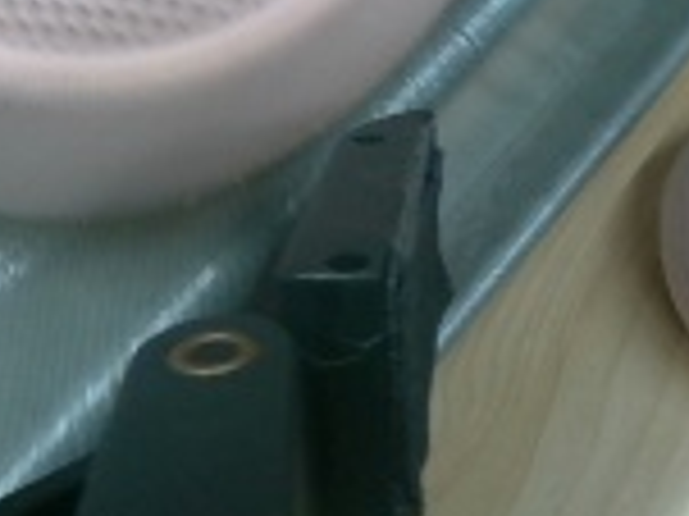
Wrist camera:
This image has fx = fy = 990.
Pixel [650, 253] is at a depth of thirty-two centimetres.
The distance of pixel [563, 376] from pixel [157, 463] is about twenty-five centimetres.
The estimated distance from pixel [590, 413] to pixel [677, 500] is four centimetres.
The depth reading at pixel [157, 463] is seven centimetres.
